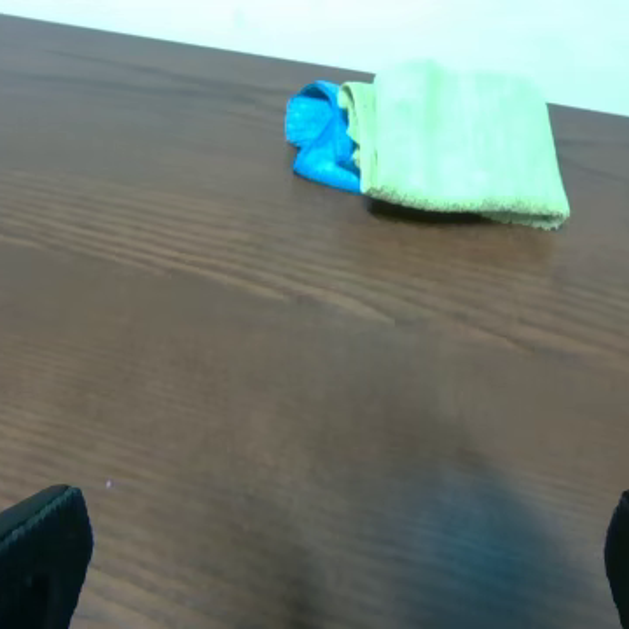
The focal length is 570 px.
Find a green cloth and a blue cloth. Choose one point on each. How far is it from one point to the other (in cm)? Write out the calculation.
Green cloth: pixel (449, 130), depth ≈ 38.1 cm
Blue cloth: pixel (317, 137), depth ≈ 42.4 cm
Offset across the image ≈ 9.2 cm
Depth offset = 42.4 - 38.1 = 4.3 cm
Total distance = √(offset across the image² + depth offset²) = √(9.2² + 4.3²) = 10.2 cm
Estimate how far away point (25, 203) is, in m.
0.384
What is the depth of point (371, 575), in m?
0.224
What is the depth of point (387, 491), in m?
0.251
